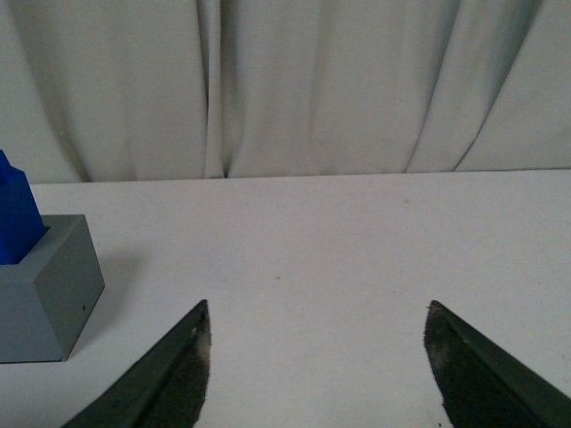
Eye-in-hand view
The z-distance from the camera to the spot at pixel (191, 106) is 522 mm.
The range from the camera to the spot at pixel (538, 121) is 568 mm.
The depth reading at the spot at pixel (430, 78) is 522 mm.
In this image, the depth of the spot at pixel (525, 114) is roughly 556 mm.
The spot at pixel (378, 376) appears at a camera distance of 288 mm.
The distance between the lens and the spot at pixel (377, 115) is 552 mm.
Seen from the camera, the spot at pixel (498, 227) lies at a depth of 482 mm.
